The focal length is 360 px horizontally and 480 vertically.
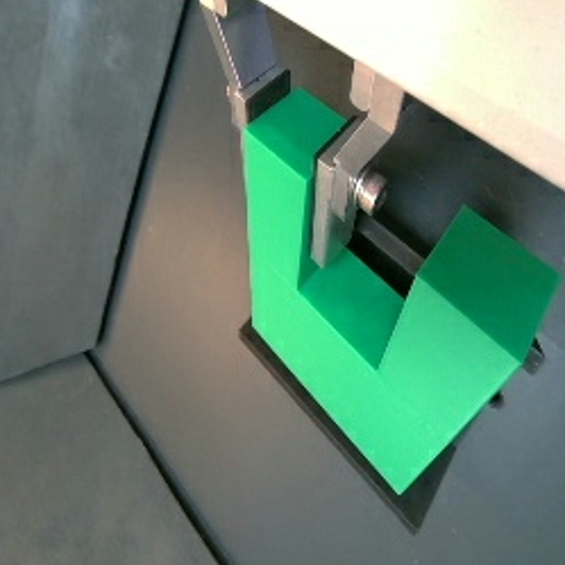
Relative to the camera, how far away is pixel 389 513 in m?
0.21

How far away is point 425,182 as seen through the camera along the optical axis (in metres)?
0.19

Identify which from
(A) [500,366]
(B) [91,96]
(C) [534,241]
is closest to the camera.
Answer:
(A) [500,366]

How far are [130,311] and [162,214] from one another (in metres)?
0.08

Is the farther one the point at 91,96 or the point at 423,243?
the point at 91,96

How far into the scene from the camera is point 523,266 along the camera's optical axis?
0.10m

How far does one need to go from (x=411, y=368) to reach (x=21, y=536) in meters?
0.34

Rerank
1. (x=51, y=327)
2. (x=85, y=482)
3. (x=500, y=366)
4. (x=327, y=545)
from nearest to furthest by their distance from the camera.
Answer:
(x=500, y=366)
(x=327, y=545)
(x=85, y=482)
(x=51, y=327)

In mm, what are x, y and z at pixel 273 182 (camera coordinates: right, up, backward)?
(-3, 27, -127)

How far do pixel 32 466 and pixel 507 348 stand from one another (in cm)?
37.0

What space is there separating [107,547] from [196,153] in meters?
0.25

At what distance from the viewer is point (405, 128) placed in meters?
0.19

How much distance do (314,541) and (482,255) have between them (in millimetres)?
196

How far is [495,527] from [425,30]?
19.5 centimetres

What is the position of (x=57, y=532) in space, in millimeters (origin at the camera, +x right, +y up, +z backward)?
(-185, -154, -285)

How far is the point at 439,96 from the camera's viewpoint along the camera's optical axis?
0.07 meters

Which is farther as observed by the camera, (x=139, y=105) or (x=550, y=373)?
(x=139, y=105)

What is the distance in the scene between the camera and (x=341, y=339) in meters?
0.14

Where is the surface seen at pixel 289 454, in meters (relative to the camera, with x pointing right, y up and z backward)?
(0.005, -0.089, -0.243)

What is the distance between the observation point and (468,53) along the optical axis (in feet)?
0.20

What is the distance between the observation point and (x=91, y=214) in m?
0.29

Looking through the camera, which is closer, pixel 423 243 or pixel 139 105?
pixel 423 243

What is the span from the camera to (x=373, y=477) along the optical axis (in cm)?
17.5
